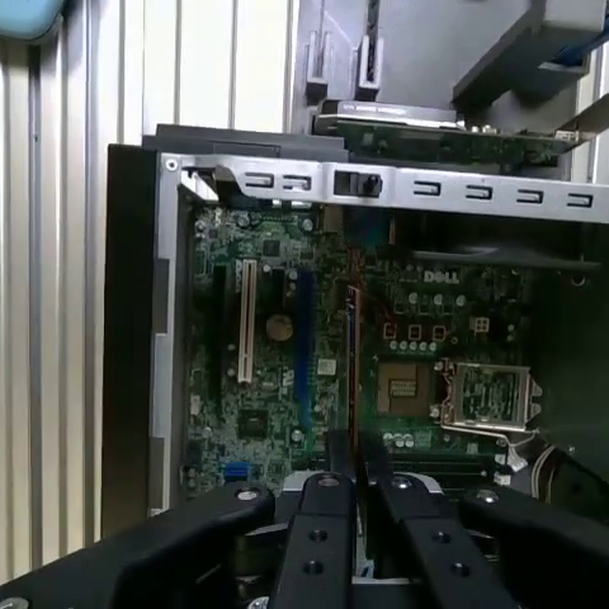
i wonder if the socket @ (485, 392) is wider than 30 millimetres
Yes.
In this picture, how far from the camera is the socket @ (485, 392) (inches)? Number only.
15.0
